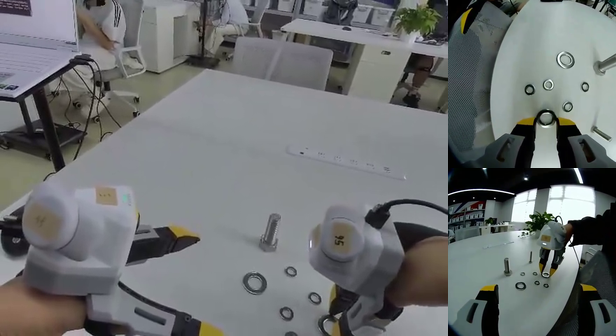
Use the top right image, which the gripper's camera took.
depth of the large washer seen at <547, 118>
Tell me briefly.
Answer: Somewhere near 0.12 m.
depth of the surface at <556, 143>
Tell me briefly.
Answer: Somewhere near 0.11 m.
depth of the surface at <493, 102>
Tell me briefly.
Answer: Somewhere near 0.14 m.
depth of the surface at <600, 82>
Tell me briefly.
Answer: Somewhere near 0.11 m.
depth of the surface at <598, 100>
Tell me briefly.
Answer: Somewhere near 0.10 m.
